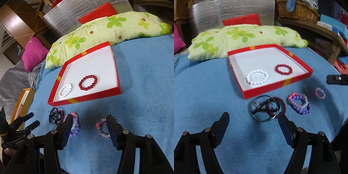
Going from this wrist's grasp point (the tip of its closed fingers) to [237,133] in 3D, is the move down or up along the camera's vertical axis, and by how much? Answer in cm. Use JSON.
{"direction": "down", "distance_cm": 5.1}

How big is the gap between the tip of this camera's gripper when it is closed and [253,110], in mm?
54

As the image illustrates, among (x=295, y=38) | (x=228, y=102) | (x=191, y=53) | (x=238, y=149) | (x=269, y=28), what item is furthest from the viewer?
(x=295, y=38)

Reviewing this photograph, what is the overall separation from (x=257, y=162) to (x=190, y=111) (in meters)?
0.217

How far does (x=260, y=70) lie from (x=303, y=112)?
0.589 ft

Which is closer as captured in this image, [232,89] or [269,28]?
[232,89]

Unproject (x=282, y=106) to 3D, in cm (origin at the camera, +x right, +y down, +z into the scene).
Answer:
(5.2, 4.6, 18.9)

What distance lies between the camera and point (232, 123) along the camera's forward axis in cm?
15.6

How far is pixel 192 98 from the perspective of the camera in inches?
7.37

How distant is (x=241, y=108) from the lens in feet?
0.597

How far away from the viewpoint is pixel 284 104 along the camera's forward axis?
191 mm

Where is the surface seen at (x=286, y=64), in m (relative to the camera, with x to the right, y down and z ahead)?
(0.104, -0.089, 0.312)

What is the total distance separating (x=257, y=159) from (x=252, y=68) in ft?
0.876

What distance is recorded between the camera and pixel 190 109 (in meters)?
0.163

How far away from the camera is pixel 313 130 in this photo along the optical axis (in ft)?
0.481

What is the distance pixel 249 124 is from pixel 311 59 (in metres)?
0.479

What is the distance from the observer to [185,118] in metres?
0.141

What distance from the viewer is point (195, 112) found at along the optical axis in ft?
0.524

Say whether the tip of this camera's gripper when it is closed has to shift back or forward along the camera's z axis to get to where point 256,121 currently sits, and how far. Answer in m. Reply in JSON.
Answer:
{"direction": "forward", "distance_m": 0.036}

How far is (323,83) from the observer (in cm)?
26.2

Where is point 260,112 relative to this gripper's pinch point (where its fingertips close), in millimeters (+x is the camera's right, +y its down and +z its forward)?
(12, 15, 51)

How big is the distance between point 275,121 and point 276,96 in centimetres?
6.8

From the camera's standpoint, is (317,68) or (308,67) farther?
(317,68)

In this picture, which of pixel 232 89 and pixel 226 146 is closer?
pixel 226 146

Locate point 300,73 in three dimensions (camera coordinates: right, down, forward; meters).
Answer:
(0.145, -0.049, 0.279)

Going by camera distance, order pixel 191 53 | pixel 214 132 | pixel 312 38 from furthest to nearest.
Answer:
1. pixel 312 38
2. pixel 191 53
3. pixel 214 132

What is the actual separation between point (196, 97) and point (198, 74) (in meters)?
0.131
